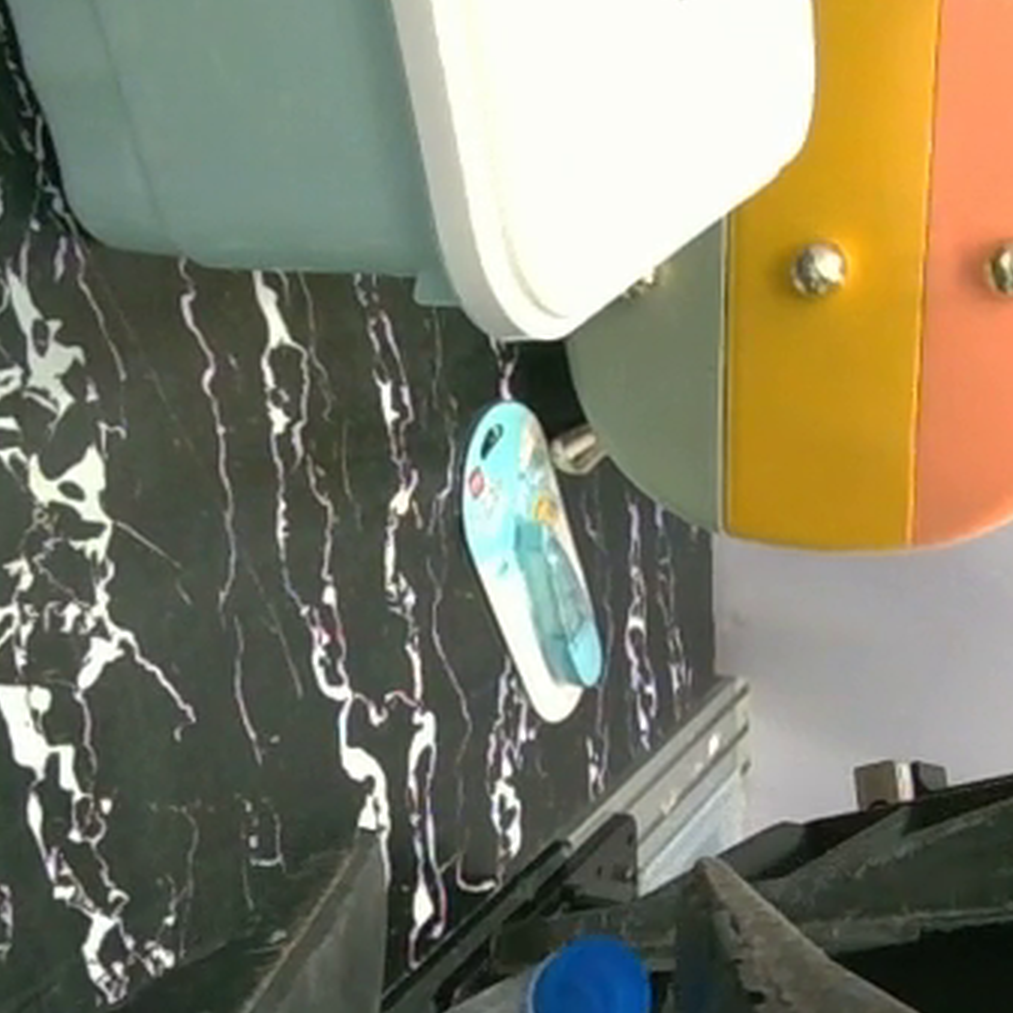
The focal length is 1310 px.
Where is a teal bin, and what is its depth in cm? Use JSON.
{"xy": [470, 121], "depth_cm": 26.0}
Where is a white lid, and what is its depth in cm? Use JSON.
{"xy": [611, 67], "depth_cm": 29.9}
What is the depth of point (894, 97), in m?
0.487
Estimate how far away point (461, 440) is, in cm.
54.7
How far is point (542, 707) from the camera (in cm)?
63.9
